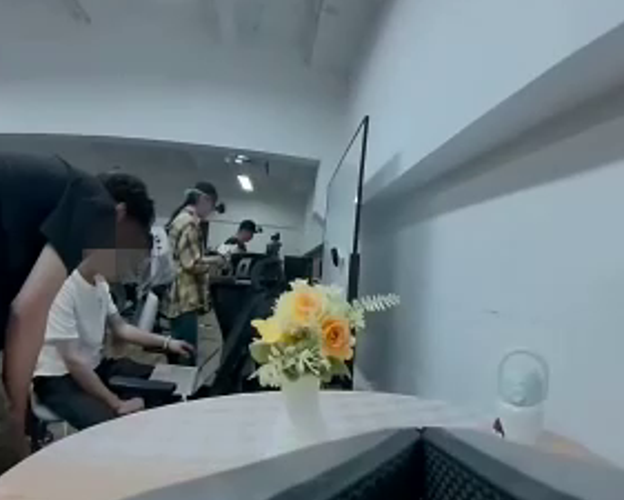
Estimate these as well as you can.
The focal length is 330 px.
which nearer the spot at pixel [178, 190] or the spot at pixel [269, 90] - the spot at pixel [269, 90]
the spot at pixel [303, 58] depth (from camera) - 3.34 meters
range to the spot at pixel [545, 45] - 0.48 meters
